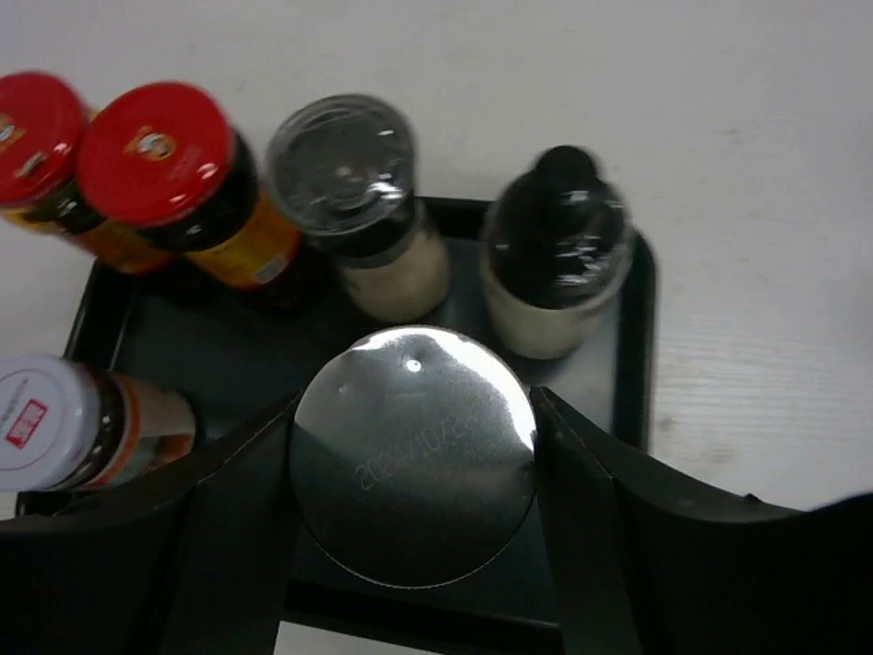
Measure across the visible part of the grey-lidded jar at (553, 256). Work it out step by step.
Physical size ≈ 6.5 cm
Edges: (499, 199), (603, 309)
Size in the image = √((603 - 499)² + (309 - 199)²) = 151 px
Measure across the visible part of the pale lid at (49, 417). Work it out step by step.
Physical size ≈ 5.7 cm
Edges: (49, 356), (49, 486)
Size in the image = 486 - 356 = 130 px
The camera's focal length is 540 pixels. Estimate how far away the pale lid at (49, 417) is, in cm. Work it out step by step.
Depth = focal length · physical size / size in the image = 540 · 5.7 / 130 = 23.7 cm
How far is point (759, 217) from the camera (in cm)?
31.8
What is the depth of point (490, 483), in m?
0.115
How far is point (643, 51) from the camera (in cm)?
35.8
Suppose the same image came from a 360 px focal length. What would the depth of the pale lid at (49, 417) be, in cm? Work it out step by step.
Depth = focal length · physical size / size in the image = 360 · 5.7 / 130 = 15.8 cm
